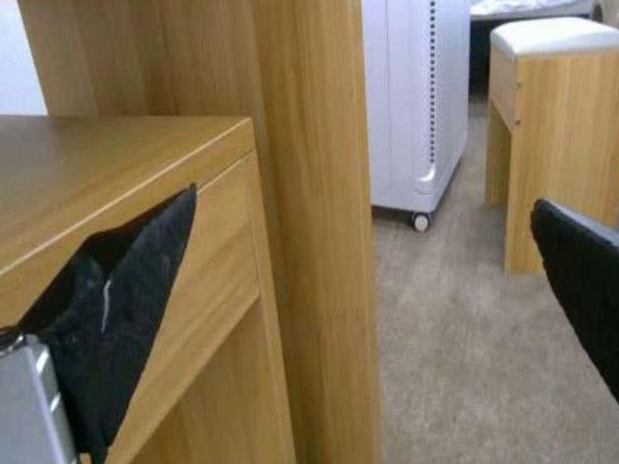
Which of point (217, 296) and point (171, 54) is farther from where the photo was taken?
point (171, 54)

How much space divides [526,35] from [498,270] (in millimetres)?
438

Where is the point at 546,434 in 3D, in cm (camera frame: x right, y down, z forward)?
(39.7, 25.4, 66.8)

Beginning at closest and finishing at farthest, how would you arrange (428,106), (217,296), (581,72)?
(217,296) → (581,72) → (428,106)

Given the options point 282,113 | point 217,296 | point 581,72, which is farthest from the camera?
point 581,72

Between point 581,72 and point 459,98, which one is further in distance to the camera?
point 459,98

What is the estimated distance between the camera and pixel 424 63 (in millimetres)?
1050

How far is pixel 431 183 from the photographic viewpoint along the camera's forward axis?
115.7 centimetres

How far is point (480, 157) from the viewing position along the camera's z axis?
1586mm

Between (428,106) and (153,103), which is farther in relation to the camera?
(428,106)

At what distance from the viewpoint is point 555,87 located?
84.7cm

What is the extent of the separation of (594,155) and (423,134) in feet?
1.354

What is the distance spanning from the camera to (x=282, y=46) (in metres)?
0.388

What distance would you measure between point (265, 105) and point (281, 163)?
0.159ft

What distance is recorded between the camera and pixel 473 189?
138.6 cm

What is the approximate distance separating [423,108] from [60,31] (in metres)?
0.867

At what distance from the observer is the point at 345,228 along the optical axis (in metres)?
0.430

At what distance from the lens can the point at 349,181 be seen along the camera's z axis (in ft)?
1.350

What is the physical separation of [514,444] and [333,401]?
0.362m

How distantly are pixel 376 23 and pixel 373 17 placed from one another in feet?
0.045

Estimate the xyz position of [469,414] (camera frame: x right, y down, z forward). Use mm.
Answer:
(290, 247, 731)

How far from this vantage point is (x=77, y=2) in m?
0.451

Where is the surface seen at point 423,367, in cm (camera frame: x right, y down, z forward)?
(23.6, 20.9, 83.6)
